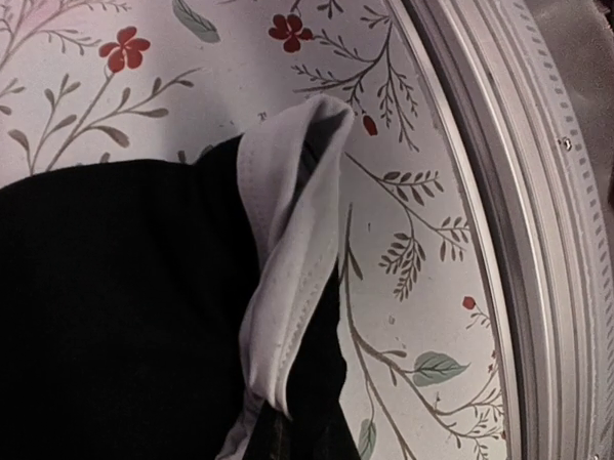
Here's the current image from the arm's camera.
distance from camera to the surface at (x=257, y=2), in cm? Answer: 11.9 centimeters
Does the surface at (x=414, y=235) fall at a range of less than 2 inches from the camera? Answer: no
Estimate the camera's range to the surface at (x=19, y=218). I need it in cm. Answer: 7.2 centimeters
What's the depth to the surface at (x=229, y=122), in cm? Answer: 10.9 centimeters
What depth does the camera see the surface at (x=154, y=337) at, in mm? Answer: 83 millimeters
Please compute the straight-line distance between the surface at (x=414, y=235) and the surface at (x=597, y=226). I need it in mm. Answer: 194 millimeters
